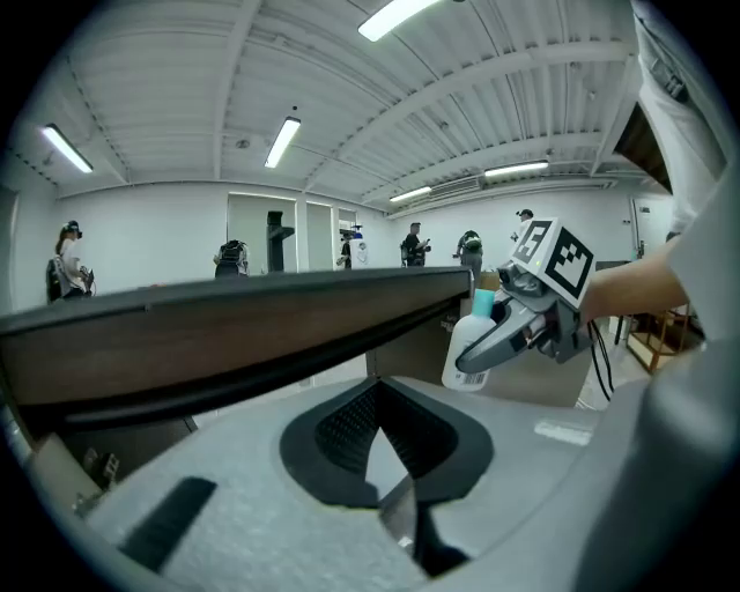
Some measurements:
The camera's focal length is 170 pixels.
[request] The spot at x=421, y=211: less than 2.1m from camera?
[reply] no
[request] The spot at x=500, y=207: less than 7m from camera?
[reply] yes
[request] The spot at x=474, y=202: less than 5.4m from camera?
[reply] yes
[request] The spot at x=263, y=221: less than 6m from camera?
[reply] yes
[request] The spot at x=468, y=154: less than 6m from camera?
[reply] yes
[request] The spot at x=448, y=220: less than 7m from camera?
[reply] yes
